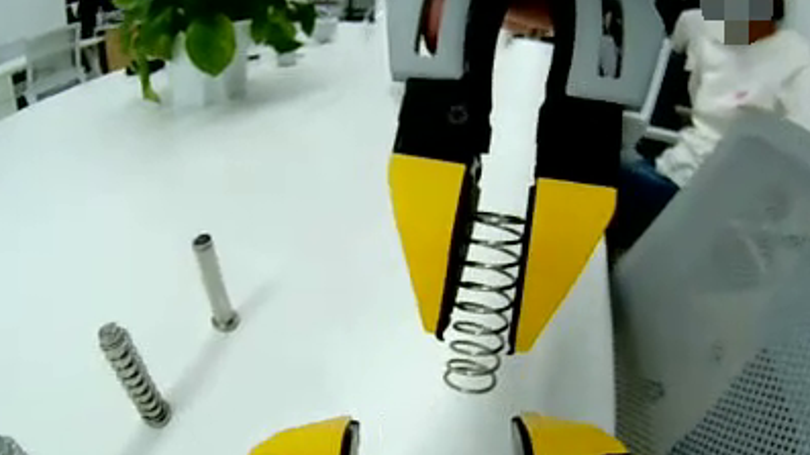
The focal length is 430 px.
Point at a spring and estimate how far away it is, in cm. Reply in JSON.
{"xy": [488, 274], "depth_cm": 11.9}
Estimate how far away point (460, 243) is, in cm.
11.4
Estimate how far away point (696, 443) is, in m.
0.167
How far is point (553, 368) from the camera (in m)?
0.223
